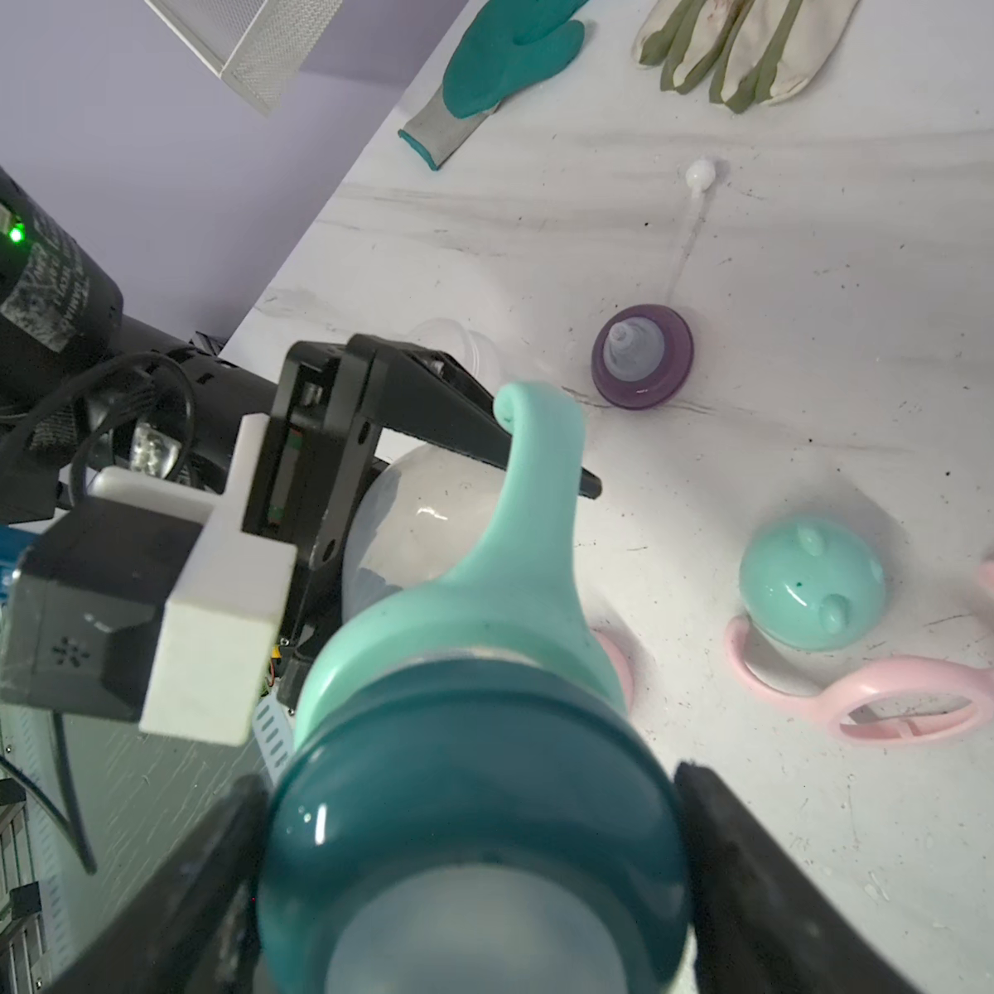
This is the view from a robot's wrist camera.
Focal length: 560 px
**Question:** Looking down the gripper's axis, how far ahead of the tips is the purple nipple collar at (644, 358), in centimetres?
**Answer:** 29.4

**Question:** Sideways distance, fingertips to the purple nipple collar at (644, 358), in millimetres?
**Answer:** 111 right

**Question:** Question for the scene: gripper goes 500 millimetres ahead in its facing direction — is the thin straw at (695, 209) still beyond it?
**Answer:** no

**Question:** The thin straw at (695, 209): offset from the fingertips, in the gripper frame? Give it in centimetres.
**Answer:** 15.6 right; 7.5 up; 36.8 forward

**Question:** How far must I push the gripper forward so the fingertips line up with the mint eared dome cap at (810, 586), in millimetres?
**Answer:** 161

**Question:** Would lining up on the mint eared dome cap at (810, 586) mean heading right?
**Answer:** yes

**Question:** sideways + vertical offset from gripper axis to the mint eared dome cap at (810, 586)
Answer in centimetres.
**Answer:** 16.5 right; 7.4 down

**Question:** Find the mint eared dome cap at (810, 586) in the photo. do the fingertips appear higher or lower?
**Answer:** lower

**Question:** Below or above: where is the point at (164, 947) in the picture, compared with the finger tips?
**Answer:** below

